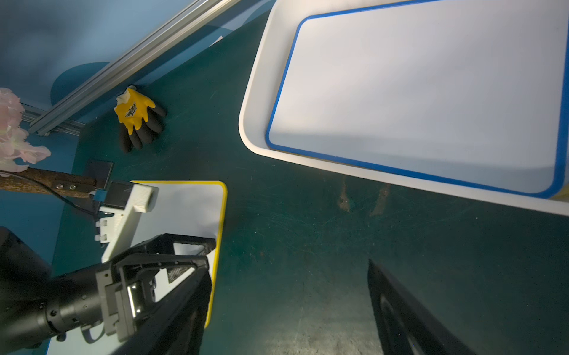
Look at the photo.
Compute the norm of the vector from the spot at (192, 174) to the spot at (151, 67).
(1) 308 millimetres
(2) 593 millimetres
1
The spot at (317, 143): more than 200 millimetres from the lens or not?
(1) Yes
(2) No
1
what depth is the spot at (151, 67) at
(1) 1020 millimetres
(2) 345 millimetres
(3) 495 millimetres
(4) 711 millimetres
3
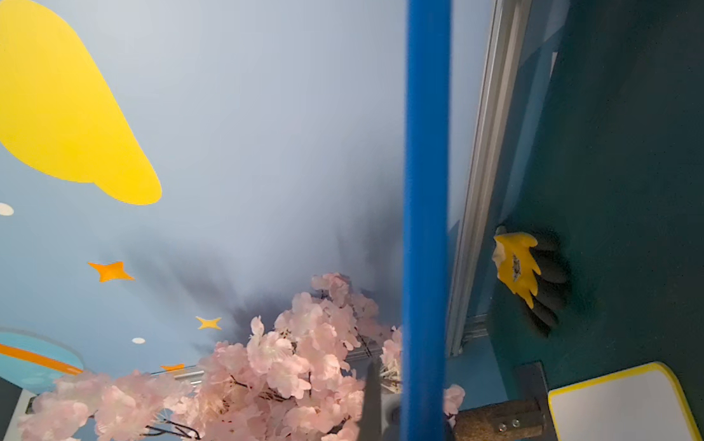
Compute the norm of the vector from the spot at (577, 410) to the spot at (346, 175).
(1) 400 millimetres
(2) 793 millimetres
1
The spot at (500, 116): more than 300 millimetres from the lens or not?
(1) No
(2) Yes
2
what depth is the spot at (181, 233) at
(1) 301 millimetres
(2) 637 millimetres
2
